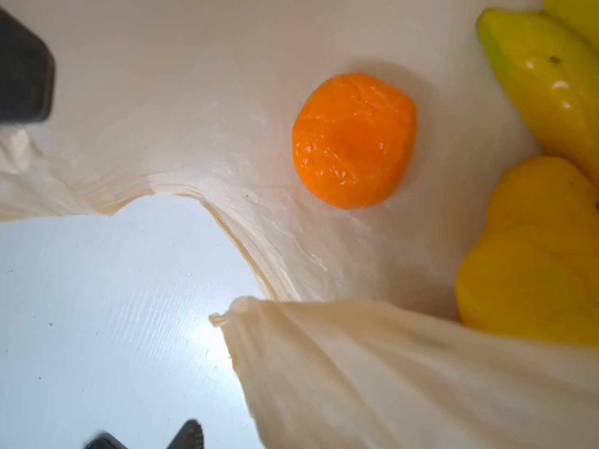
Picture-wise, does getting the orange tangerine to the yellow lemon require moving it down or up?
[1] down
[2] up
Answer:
[1]
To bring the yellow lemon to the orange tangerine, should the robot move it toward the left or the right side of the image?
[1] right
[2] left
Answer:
[2]
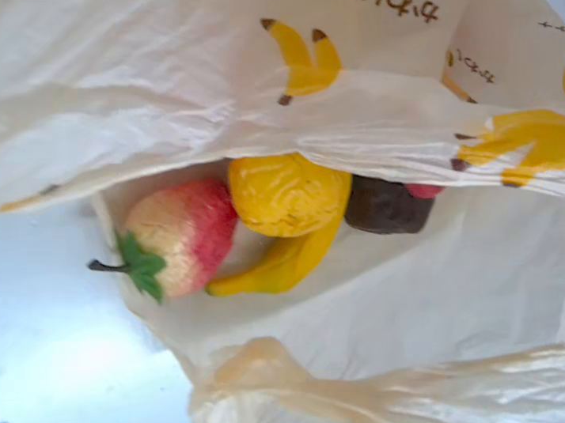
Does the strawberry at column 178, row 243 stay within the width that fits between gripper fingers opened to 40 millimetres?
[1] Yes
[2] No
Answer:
[2]
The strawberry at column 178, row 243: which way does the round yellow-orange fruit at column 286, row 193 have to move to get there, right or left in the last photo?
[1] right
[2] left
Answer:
[2]
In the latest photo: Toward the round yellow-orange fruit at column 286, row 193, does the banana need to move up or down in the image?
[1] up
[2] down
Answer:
[1]
